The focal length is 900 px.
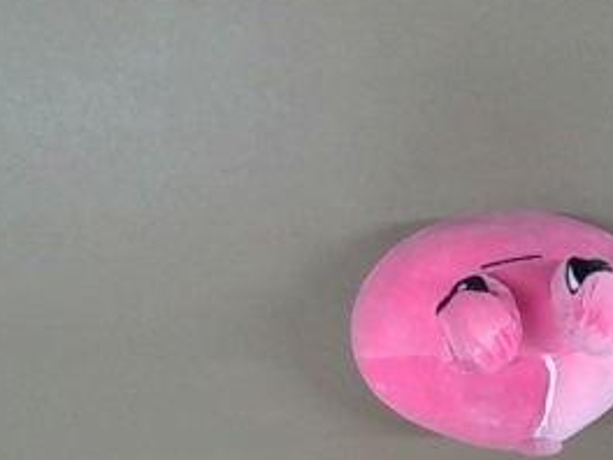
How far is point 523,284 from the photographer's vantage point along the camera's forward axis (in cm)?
49.2

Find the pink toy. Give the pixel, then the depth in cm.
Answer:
(509, 331), 46.6 cm

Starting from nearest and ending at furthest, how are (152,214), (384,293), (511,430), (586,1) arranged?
(511,430), (384,293), (586,1), (152,214)

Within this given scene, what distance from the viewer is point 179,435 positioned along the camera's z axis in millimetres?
659

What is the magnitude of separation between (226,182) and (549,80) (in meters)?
0.235

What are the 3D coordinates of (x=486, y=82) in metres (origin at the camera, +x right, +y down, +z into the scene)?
(0.125, -0.102, 0.615)

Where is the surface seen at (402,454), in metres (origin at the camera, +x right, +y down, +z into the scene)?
(0.070, 0.162, 0.643)

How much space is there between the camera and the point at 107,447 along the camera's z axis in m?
0.665

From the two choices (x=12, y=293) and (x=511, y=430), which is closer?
(x=511, y=430)

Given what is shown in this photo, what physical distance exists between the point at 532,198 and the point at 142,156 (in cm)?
27.4

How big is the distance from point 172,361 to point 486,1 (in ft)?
1.098

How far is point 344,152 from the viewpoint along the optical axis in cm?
62.9

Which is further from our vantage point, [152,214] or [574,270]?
[152,214]

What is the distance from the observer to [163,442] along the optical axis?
0.660 m

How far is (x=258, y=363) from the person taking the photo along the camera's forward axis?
648mm

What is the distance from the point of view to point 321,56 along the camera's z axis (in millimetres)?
625

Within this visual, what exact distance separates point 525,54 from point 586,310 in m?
0.227

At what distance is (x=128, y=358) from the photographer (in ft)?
2.157
